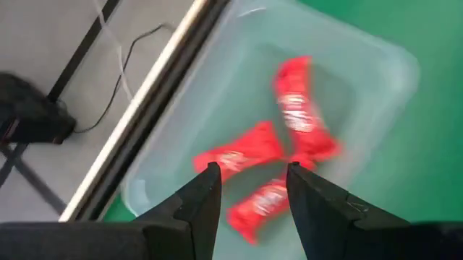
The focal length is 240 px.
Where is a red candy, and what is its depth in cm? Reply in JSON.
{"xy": [256, 149], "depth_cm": 19.6}
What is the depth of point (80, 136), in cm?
126.1
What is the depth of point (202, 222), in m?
0.069
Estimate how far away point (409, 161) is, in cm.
18.9
